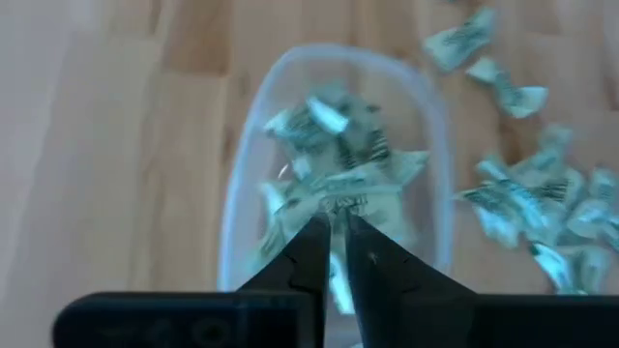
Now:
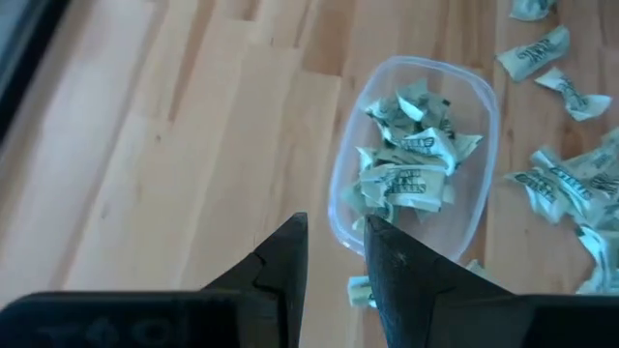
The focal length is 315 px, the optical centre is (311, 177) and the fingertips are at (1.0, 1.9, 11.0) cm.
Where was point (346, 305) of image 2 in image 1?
out of view
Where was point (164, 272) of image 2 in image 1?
out of view
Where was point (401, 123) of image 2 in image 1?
[317, 140]
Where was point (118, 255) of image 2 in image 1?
out of view
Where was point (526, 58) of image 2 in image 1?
[454, 45]
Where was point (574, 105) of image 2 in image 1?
[511, 100]
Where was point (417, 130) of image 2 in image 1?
[340, 149]
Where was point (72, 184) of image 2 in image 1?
out of view
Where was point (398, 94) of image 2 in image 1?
[310, 98]
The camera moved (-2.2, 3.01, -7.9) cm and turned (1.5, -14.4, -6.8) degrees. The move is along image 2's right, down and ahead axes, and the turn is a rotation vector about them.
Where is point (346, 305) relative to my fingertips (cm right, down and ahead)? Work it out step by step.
Same point in image 1: out of view, so can't triangulate
Depth ~ 22.8 cm
Right of the camera = (x - centre x) * depth / focal length = (346 - 311) * 22.8 / 315 = 2.5 cm
Down from the camera = (y - centre y) * depth / focal length = (305 - 177) * 22.8 / 315 = 9.3 cm
Offset = (right, down, depth) - fingertips = (2.5, 9.3, 22.8) - (1.0, 1.9, 11.0) = (1.5, 7.4, 11.8) cm
Between the fingers? no
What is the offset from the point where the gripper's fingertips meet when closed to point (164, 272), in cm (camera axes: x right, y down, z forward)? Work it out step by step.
Same point in image 1: out of view, so can't triangulate
Depth ~ 23.7 cm
Right of the camera = (x - centre x) * depth / focal length = (164 - 311) * 23.7 / 315 = -11.1 cm
Down from the camera = (y - centre y) * depth / focal length = (272 - 177) * 23.7 / 315 = 7.1 cm
Offset = (right, down, depth) - fingertips = (-11.1, 7.1, 23.7) - (1.0, 1.9, 11.0) = (-12.1, 5.2, 12.7) cm
Between the fingers? no
